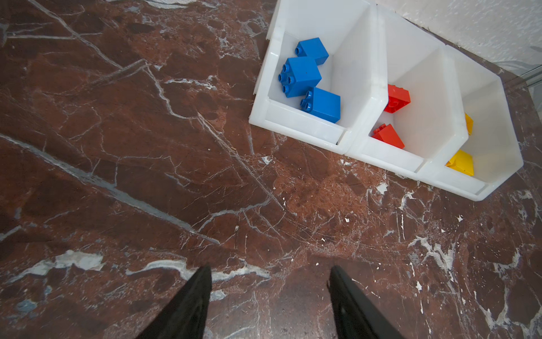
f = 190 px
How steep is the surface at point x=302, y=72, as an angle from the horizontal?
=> 2 degrees
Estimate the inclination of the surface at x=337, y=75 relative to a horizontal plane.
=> 87 degrees
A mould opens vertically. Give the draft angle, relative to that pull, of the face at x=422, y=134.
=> 1 degree
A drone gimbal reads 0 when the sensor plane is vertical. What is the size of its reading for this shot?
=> 66 degrees
